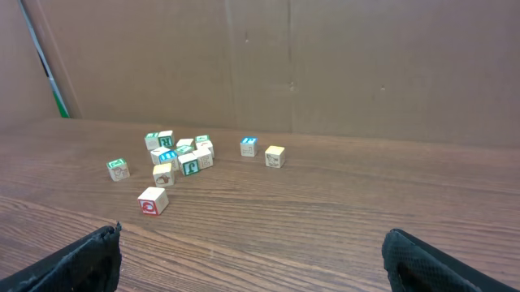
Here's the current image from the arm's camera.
Would pushing the white cube seen at (275, 152) to the left, as seen from the camera, move it toward the whitish cube seen at (163, 171)? yes
If the robot grabbed the white cube seen at (275, 152) when it meant to grab the whitish cube seen at (163, 171), did it err to the right or left? right
